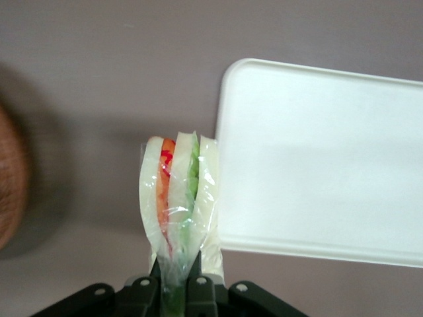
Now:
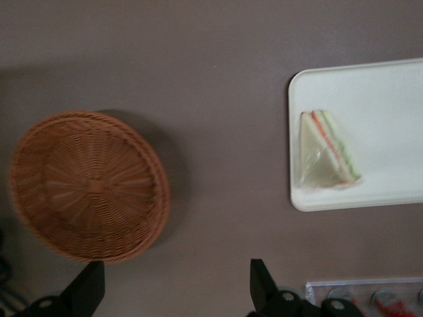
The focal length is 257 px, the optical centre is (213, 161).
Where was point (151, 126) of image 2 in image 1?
[25, 90]
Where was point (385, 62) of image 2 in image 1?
[357, 74]
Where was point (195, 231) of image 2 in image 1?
[72, 248]
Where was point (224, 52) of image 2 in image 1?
[145, 8]
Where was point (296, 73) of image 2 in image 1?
[237, 60]
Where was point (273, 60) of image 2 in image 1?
[212, 36]
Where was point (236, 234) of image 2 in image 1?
[128, 261]
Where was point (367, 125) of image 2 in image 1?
[320, 151]
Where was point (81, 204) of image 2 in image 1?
out of view
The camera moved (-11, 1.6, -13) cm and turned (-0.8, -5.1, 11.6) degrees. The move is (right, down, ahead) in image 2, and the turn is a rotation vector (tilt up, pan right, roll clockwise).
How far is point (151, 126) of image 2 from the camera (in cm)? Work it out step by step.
In image 1: (25, 90)
Lens distortion: small
With the camera's turn undone = (25, 90) rotated by (0.8, 5.1, -11.6) degrees = (48, 125)
Parallax in x = 48 - 151 = -103 px
Pixels from centre = 48 - 213 = -165 px
Depth = (focal length × move right - pixels from centre × move ahead) / parallax = (257 × (-11) - (-165) × (-13)) / (-103) = (-2827 - 2145) / (-103) = -4972 / (-103) = 48.3 cm
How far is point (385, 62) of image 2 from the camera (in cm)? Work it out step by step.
In image 1: (357, 74)
Lens distortion: small
With the camera's turn undone = (357, 74) rotated by (0.8, 5.1, -11.6) degrees = (367, 34)
Parallax in y = 34 - 62 = -28 px
Pixels from centre = 34 - 161 = -127 px
Depth = (focal length × move down - pixels from centre × move ahead) / parallax = (257 × 1.6 - (-127) × (-13)) / (-28) = (411.2 - 1651) / (-28) = -1239.8 / (-28) = 44.3 cm
